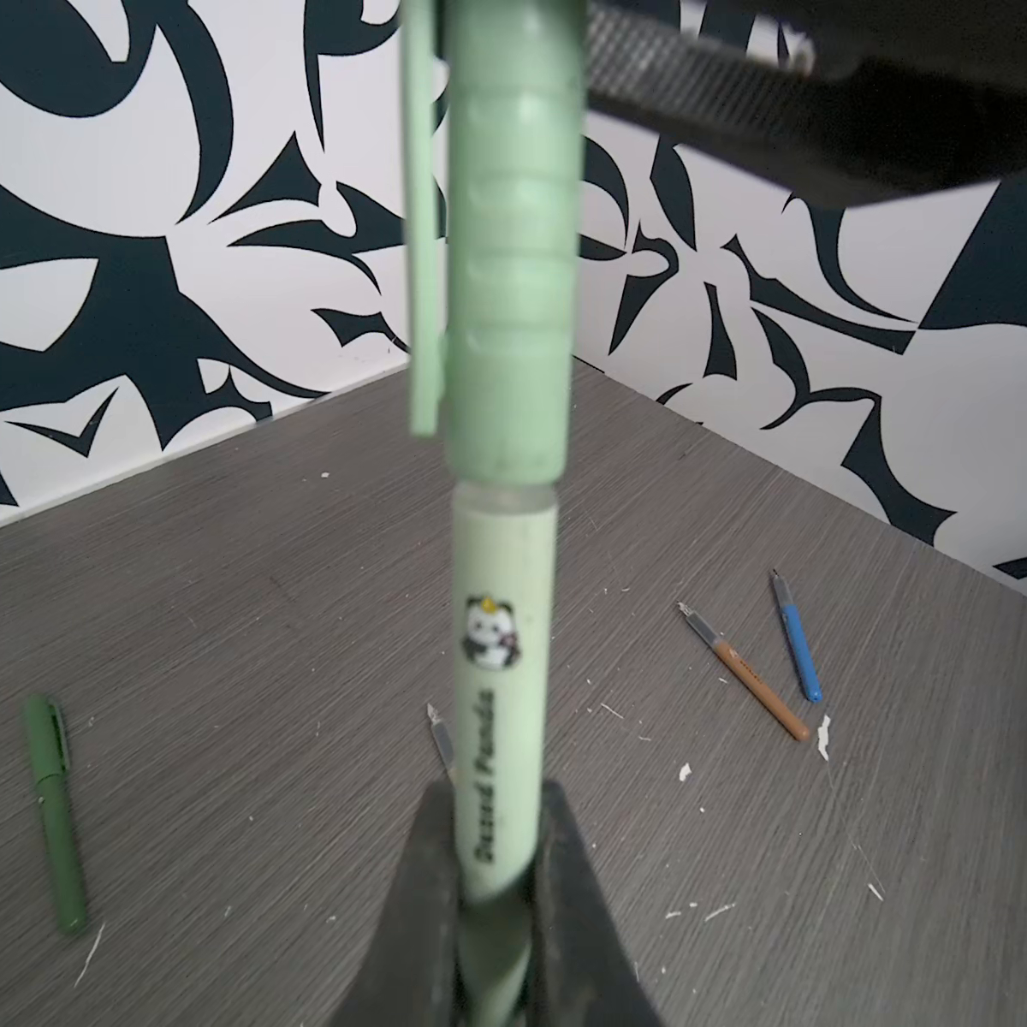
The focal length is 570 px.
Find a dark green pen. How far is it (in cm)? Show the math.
Position in the image: (42, 718)
Edges: (40, 695), (77, 932)
Size in the image = √((77 − 40)² + (932 − 695)²) = 240 px
Actual size ≈ 13.4 cm
Depth = focal length × actual size / size in the image = 570 × 13.4 / 240 = 31.8 cm
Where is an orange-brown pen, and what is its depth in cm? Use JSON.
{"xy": [727, 654], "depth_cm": 43.7}
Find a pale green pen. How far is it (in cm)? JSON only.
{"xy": [487, 372], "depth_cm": 5.6}
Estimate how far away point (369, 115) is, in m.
0.581
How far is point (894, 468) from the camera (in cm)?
62.5
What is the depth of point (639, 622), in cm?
46.2
